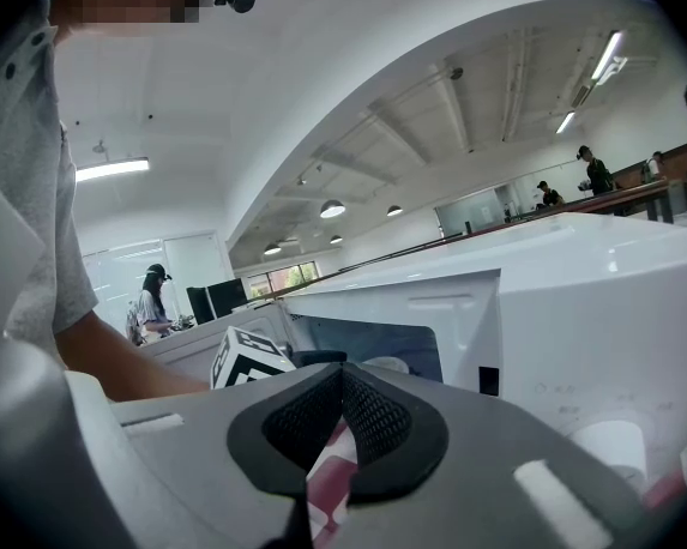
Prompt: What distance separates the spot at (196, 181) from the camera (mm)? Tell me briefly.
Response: The depth of the spot at (196, 181) is 2584 millimetres.

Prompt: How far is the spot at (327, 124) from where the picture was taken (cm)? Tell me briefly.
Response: In this image, the depth of the spot at (327, 124) is roughly 117.6 centimetres.

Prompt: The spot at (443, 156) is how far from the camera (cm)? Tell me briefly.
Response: The z-distance from the camera to the spot at (443, 156) is 469.7 centimetres.

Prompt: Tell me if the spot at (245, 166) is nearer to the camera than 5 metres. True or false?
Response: True

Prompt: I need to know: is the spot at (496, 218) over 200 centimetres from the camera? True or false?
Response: True

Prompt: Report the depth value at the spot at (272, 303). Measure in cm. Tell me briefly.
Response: The z-distance from the camera to the spot at (272, 303) is 32.4 centimetres.

